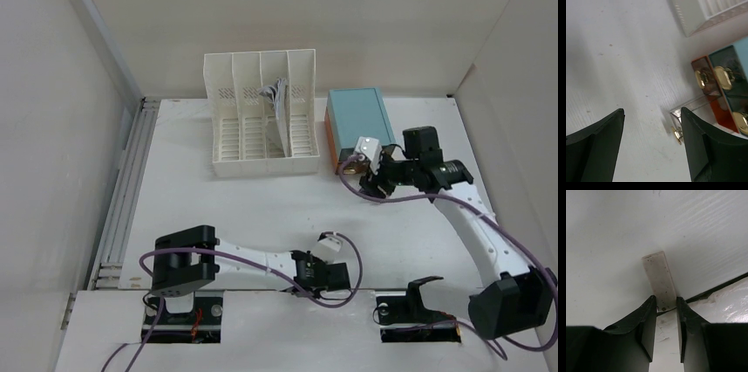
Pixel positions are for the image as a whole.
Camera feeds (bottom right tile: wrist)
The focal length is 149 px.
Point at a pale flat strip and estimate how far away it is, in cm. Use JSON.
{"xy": [659, 275], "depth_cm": 13.4}
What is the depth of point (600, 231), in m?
0.126
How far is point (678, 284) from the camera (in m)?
0.143
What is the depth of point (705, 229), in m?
0.121
